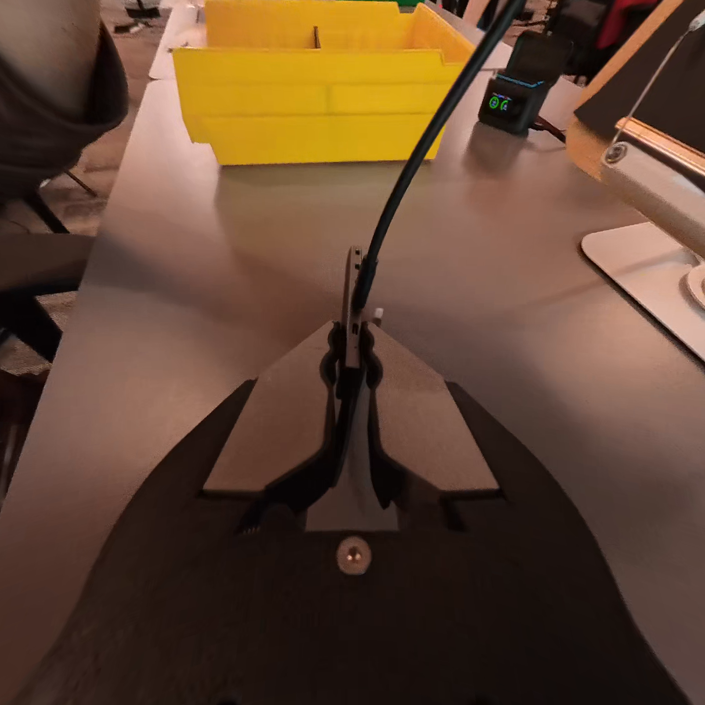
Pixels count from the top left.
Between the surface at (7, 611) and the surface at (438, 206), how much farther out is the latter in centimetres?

Around 19.1 cm deeper.

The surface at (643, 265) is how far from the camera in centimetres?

27.6 cm, roughly.

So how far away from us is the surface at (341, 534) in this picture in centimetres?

It's roughly 5.3 cm from the lens.

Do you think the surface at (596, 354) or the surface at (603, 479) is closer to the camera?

The surface at (603, 479) is nearer.

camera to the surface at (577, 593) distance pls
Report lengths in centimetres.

Its depth is about 4.9 cm.

